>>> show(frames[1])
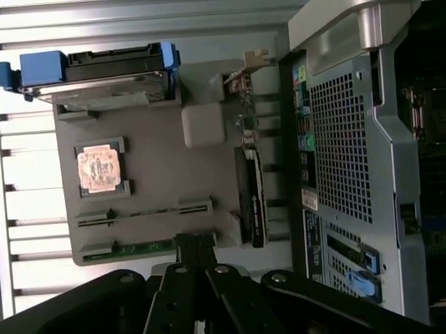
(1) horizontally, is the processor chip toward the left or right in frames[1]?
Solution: left
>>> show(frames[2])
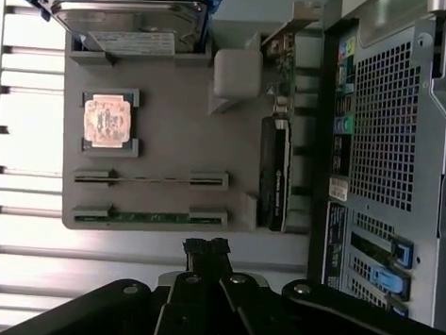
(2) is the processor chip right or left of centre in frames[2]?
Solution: left
